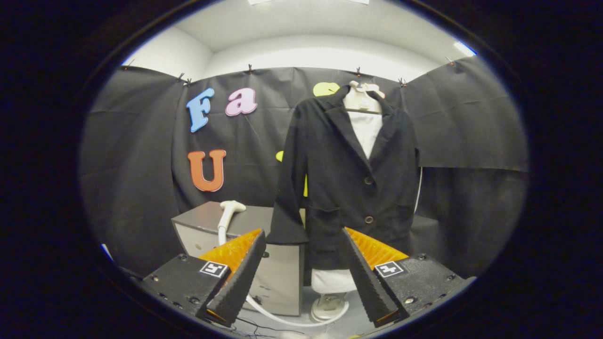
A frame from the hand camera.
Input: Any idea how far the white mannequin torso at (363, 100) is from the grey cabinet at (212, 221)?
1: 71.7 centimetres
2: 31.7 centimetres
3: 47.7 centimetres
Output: 1: 71.7 centimetres
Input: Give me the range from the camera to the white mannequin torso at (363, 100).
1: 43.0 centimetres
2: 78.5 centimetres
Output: 1: 43.0 centimetres
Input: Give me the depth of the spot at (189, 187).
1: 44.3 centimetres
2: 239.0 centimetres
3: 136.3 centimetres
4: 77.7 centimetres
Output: 4: 77.7 centimetres
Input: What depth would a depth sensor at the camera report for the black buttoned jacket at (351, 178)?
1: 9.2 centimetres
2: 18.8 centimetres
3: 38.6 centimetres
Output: 3: 38.6 centimetres
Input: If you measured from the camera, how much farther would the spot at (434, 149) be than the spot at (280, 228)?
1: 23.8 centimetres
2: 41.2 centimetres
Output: 1: 23.8 centimetres
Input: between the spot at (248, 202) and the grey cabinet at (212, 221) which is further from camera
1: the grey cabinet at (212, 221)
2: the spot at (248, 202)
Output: 2: the spot at (248, 202)
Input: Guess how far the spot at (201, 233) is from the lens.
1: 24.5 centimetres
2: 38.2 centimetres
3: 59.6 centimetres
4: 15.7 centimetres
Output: 2: 38.2 centimetres
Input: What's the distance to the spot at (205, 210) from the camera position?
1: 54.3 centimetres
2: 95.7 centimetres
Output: 1: 54.3 centimetres
